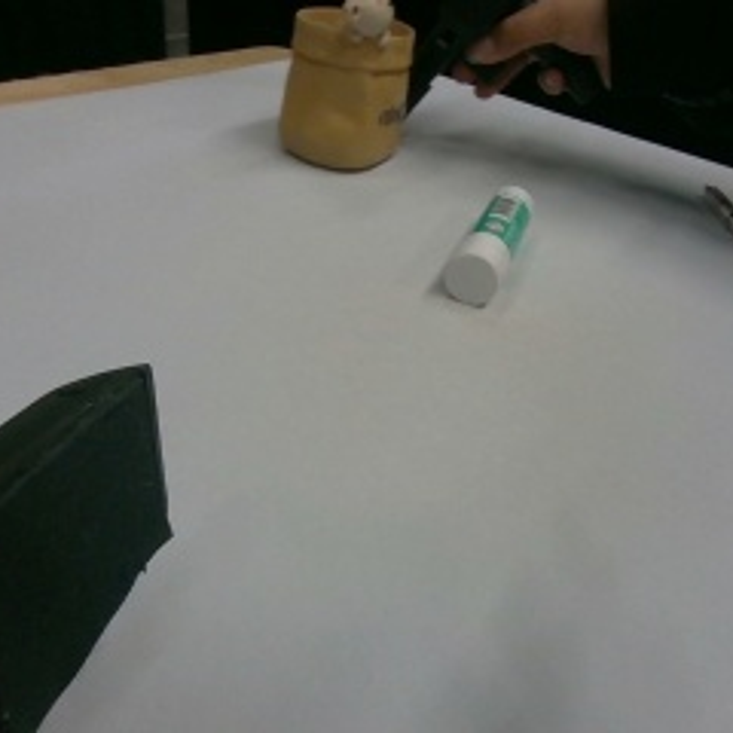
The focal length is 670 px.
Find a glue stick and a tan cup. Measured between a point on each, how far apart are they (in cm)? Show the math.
Glue stick: at (474, 267), depth ≈ 29.7 cm
Tan cup: at (346, 83), depth ≈ 38.4 cm
Offset across the image ≈ 13.8 cm
Depth offset = 38.4 − 29.7 = 8.7 cm
Distance = √(offset across the image² + depth offset²) = √(13.8² + 8.7²) = 16.3 cm
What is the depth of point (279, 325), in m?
0.27
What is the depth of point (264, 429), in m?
0.22
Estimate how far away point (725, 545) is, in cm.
21.5
